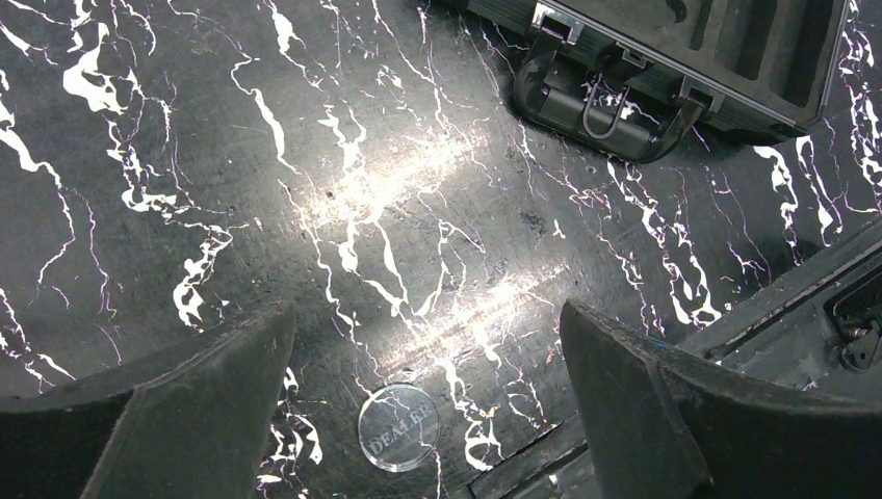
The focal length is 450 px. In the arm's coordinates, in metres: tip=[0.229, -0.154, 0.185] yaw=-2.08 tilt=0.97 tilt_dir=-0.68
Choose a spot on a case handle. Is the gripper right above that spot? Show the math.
Case handle: at (641, 145)
Going straight down, the gripper lands at: (371, 297)
Error right in the image: about 0.203 m
Error up in the image: about 0.116 m
Image right, in the arm's axes = (cos(yaw), sin(yaw)) = (cos(-2.08), sin(-2.08)) = (-0.487, -0.873)
Image up, in the arm's axes = (-sin(yaw), cos(yaw)) = (0.873, -0.487)
Move = error right * image right + error up * image up = 0.203 * (-0.487, -0.873) + 0.116 * (0.873, -0.487) = (0.002, -0.234) m
New position = tip + move = (0.229, -0.154) + (0.002, -0.234) = (0.231, -0.388) m
Distance to move = sqrt(0.002^2 + (-0.234)^2) = 0.234 m
Lined up (within 0.02 m)? 0.234 >= 0.02, so no
